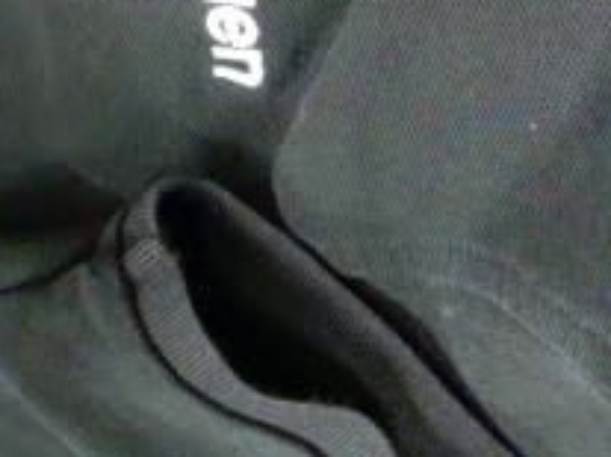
### Check whether the distance from the camera to the point at (243,25) exceeds 8.1 cm.
(A) No
(B) Yes
B

### Check whether the distance from the camera to the point at (414,343) exceeds 10 cm.
(A) Yes
(B) No
A

### Check whether the distance from the camera to the point at (429,361) exceeds 10 cm.
(A) No
(B) Yes
B

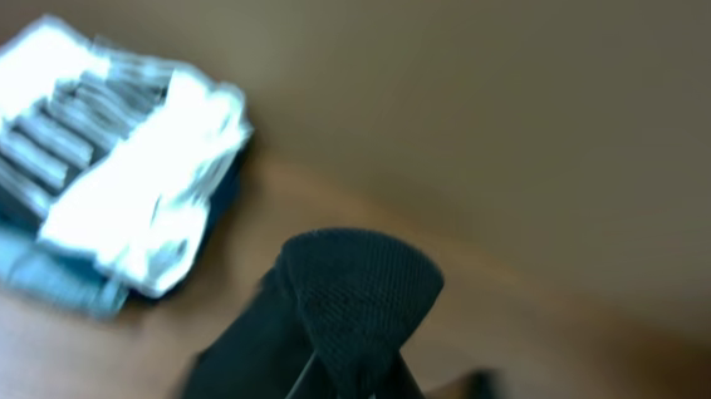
### Check whether the distance from the camera to the point at (167,24) exceeds 100 cm.
(A) No
(B) Yes
A

### Check whether the distance from the camera to the point at (510,117) exceeds 91 cm.
(A) No
(B) Yes
A

### Check whether the distance from the camera to the point at (108,47) exceeds 30 cm.
(A) No
(B) Yes
B

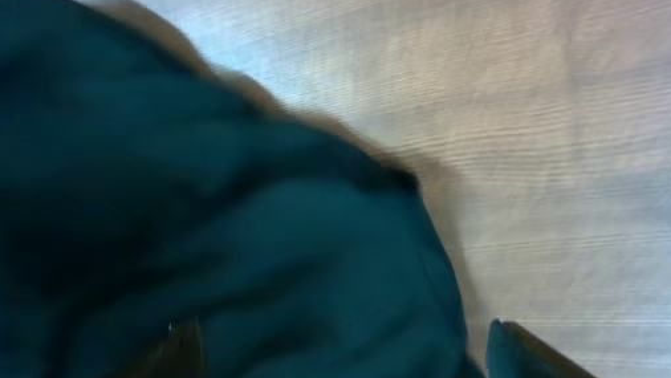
### Check whether the distance from the camera to the point at (540,106) exceeds 50 cm.
(A) Yes
(B) No
B

### Check whether the distance from the camera to the point at (52,19) exceeds 57 cm.
(A) No
(B) Yes
A

### Check whether the distance from the camera to the point at (633,7) exceeds 10 cm.
(A) No
(B) Yes
B

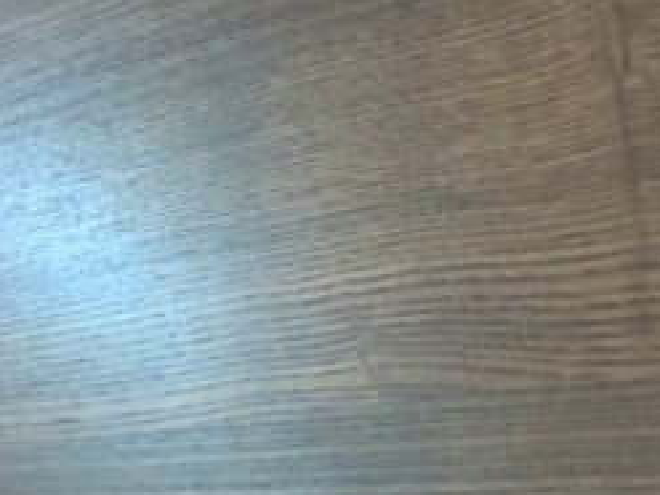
### Check whether the distance from the camera to the point at (371,246) exceeds 20 cm.
(A) No
(B) Yes
B

### Check whether the distance from the camera to the point at (594,310) exceeds 10 cm.
(A) No
(B) Yes
B

### Check whether the distance from the camera to the point at (3,485) exceeds 40 cm.
(A) Yes
(B) No
B

